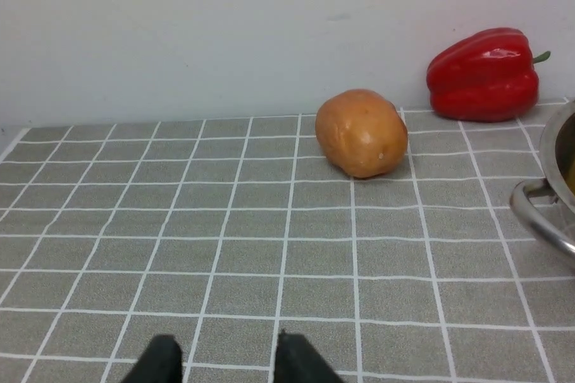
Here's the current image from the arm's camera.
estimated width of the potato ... 6.4 cm
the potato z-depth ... 42.9 cm
